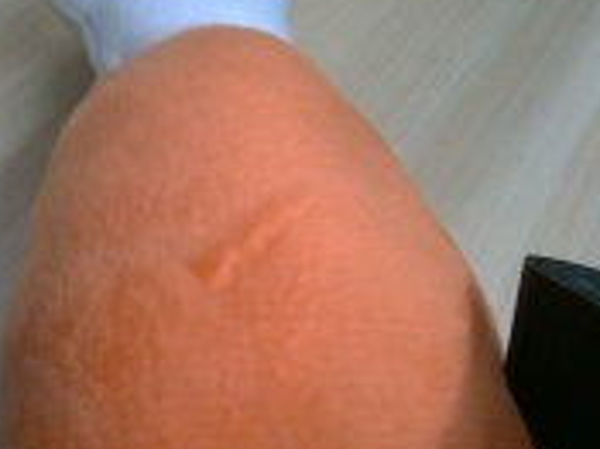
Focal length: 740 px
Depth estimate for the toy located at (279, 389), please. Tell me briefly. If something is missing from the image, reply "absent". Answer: Around 83 mm.
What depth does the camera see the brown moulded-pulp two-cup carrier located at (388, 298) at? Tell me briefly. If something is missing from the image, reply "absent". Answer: absent
